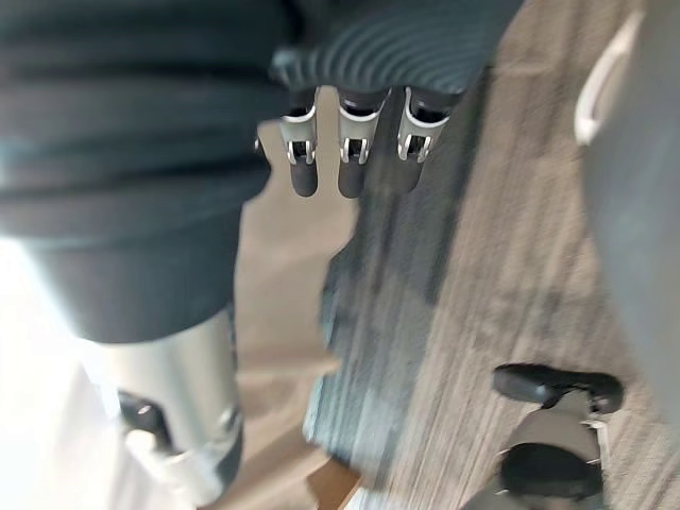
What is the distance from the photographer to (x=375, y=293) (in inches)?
28.92

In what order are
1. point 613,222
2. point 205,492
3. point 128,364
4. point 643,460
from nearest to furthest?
point 128,364
point 205,492
point 613,222
point 643,460

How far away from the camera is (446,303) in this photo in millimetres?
639

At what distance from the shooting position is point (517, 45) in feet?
1.685

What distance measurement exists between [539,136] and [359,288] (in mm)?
445

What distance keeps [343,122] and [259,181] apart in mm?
97

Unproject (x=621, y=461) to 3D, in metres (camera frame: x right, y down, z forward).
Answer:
(0.465, 0.312, 0.503)

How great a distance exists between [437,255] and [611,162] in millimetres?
495

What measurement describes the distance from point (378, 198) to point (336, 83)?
64.0 cm

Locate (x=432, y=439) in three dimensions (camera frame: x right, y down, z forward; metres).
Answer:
(0.223, 0.376, 0.701)

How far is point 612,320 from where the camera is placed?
490 millimetres

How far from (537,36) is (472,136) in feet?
0.539

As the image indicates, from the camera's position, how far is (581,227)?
0.496 metres

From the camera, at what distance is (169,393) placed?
7.9 centimetres

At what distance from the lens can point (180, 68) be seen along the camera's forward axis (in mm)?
53

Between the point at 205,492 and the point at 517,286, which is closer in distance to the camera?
the point at 205,492

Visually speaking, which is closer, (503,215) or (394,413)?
(503,215)

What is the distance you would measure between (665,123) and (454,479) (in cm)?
77.3

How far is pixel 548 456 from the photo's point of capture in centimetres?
29.5

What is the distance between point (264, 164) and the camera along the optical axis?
6.4 centimetres

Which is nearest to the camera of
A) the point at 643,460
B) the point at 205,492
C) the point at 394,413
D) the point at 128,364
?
the point at 128,364

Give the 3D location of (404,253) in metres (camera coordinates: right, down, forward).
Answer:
(0.155, -0.029, 0.679)

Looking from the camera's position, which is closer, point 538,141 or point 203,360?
point 203,360
